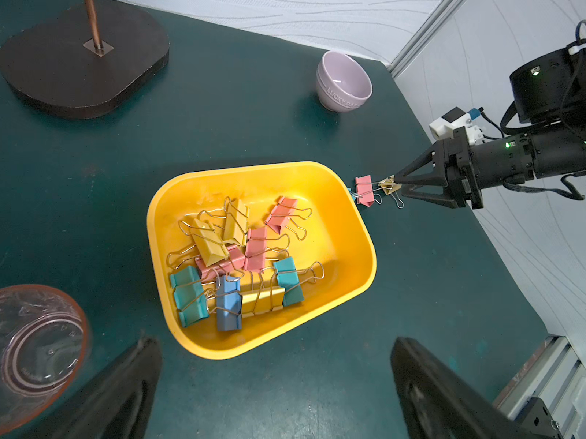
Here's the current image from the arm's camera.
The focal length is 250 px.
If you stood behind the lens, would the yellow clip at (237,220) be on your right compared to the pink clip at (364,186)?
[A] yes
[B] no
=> B
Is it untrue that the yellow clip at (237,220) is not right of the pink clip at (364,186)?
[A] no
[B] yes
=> A
